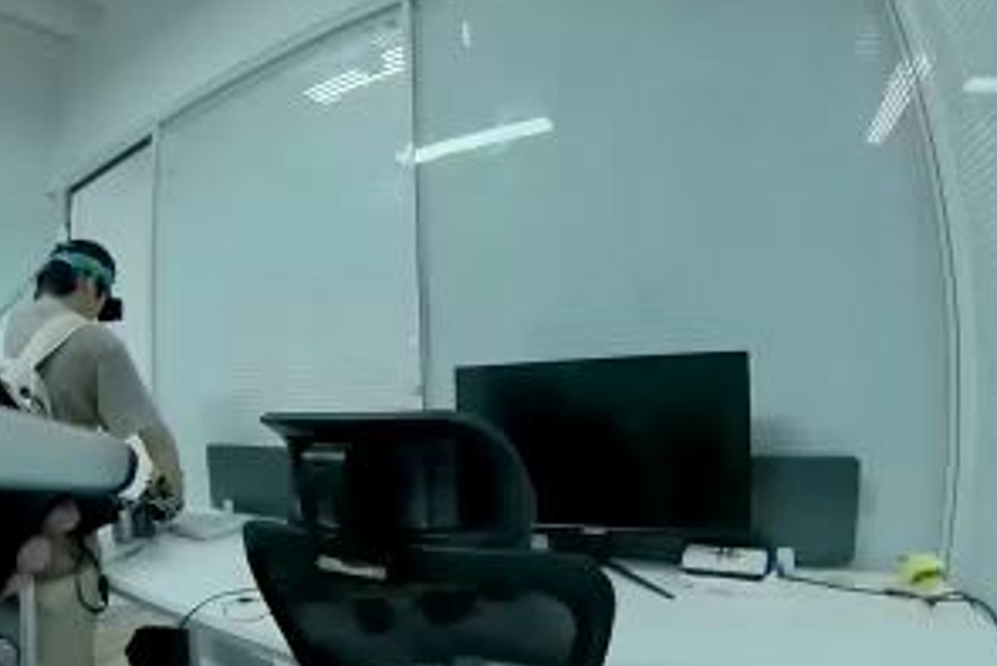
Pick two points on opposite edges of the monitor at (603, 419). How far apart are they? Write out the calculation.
Actual size ~ 34.6 cm
Edges: (603, 360), (603, 529)
Size in the image = 529 - 360 = 169 px
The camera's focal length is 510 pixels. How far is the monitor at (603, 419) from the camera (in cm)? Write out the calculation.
Depth = focal length * actual size / size in the image = 510 * 34.6 / 169 = 104.4 cm
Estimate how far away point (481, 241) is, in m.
1.278
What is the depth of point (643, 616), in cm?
83.4
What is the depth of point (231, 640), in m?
0.905
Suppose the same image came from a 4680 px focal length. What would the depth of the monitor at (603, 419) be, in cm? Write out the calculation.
Depth = focal length * actual size / size in the image = 4680 * 34.6 / 169 = 958.2 cm
